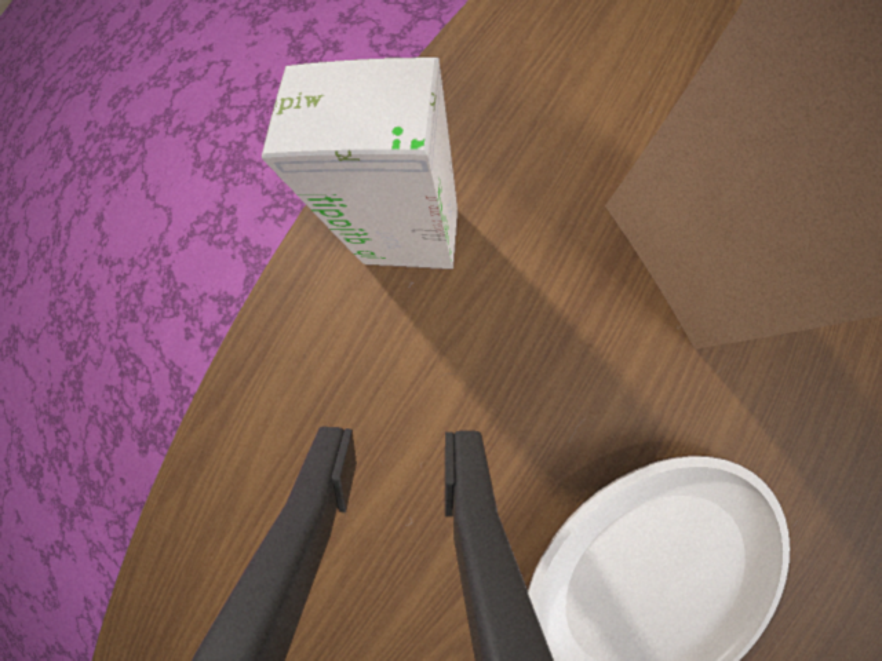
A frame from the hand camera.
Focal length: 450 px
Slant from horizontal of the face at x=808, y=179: 90°
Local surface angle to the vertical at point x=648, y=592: 90°
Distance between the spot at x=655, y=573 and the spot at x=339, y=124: 8.3 inches
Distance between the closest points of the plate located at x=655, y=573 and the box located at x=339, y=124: 4.4 inches
